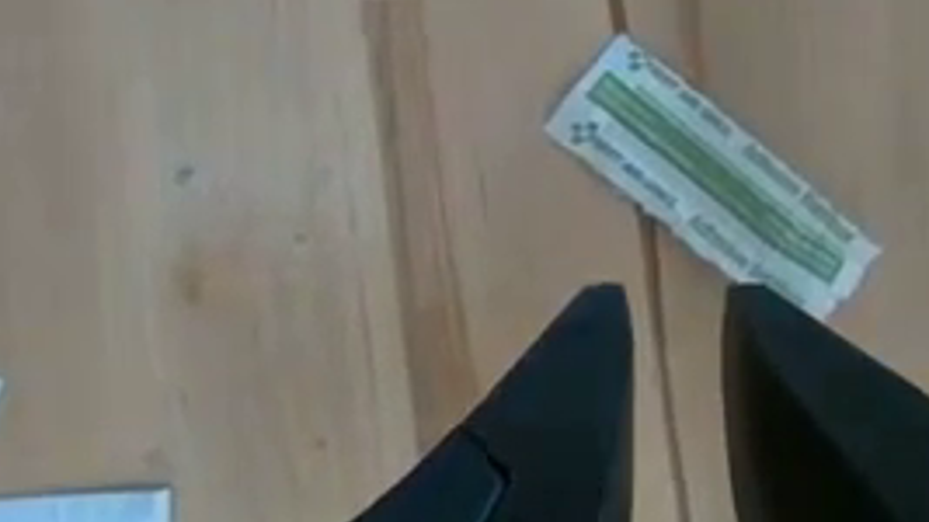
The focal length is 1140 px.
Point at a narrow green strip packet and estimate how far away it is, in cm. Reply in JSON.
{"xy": [711, 175], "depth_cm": 20.2}
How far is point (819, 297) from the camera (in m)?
0.203
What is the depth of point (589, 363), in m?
0.086
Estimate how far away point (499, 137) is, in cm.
20.0
